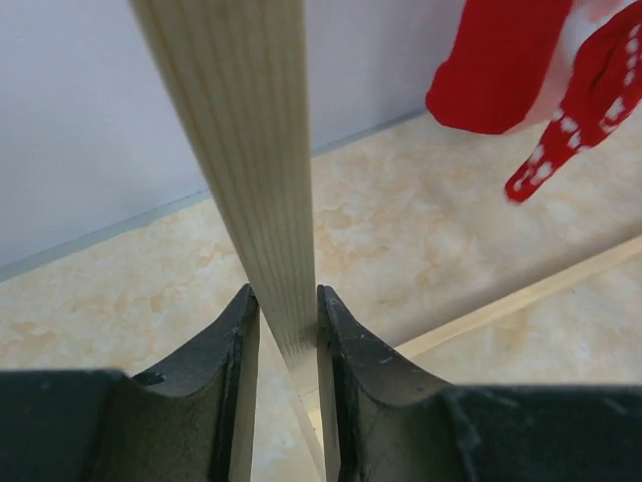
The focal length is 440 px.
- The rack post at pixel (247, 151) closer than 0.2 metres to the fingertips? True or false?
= true
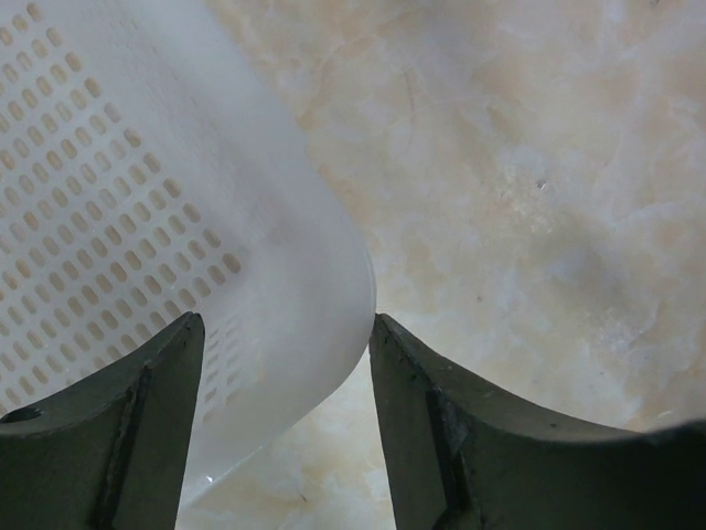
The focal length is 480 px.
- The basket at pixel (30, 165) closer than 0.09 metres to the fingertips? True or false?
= false
